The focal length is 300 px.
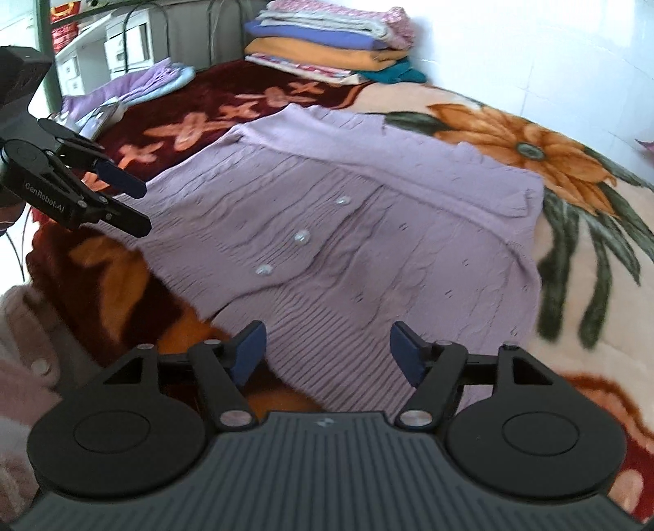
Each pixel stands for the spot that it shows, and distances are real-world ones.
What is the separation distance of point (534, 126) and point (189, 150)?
77.1 centimetres

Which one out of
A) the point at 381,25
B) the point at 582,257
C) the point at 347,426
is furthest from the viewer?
the point at 381,25

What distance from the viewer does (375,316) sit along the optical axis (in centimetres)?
22.2

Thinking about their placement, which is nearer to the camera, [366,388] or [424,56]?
[366,388]

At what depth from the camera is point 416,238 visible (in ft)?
0.935

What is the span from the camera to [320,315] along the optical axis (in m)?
0.218

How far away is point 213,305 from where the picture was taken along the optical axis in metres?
0.209

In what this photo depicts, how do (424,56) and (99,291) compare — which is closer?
(99,291)

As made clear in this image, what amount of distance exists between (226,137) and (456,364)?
0.436 metres

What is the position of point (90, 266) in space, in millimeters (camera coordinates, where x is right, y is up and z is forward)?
(-205, -8, 209)

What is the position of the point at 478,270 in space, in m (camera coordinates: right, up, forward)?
(0.140, -0.013, 0.260)

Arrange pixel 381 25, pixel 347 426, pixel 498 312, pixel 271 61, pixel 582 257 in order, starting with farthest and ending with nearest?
pixel 271 61 → pixel 381 25 → pixel 582 257 → pixel 498 312 → pixel 347 426

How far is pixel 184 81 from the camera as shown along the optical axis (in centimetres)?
59.4

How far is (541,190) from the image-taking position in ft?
1.101

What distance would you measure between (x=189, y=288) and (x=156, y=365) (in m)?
0.154

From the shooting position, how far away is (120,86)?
539mm

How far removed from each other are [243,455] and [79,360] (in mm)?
212

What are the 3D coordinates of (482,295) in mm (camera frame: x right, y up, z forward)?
(135, -34, 241)

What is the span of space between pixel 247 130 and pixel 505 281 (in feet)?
1.281

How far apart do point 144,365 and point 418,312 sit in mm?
199

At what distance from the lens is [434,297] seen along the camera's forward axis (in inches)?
9.44

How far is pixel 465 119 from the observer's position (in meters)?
0.614
